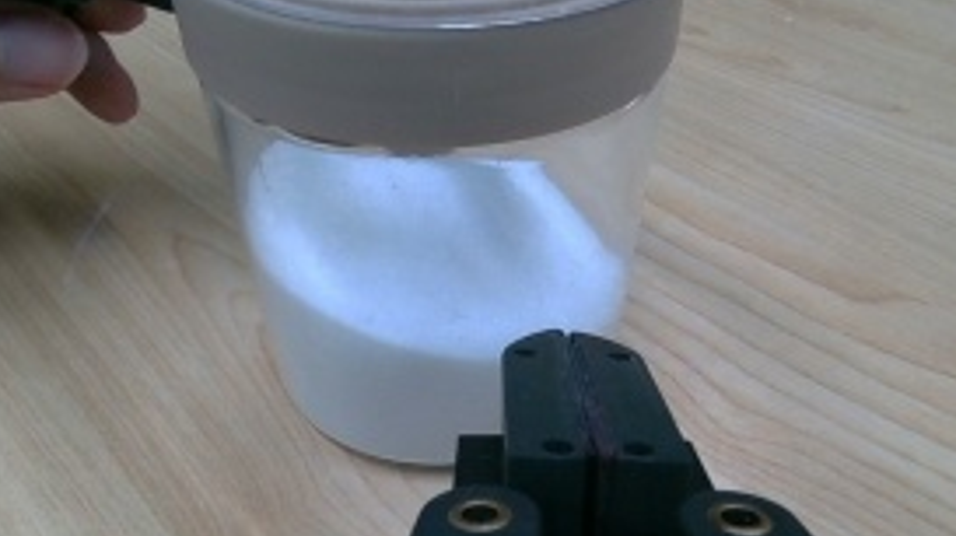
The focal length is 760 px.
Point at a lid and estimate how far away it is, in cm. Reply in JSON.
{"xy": [418, 50], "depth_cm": 8.9}
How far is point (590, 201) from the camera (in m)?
0.123
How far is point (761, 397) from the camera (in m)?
0.174
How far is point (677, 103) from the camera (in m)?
0.267
